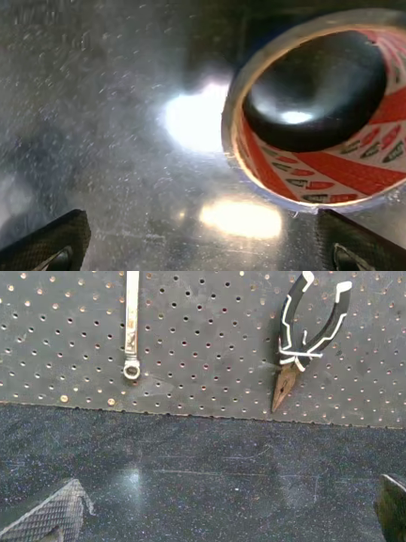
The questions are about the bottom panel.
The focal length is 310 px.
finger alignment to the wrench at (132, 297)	Left: 104 mm / up: 15 mm
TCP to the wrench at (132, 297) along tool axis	228 mm
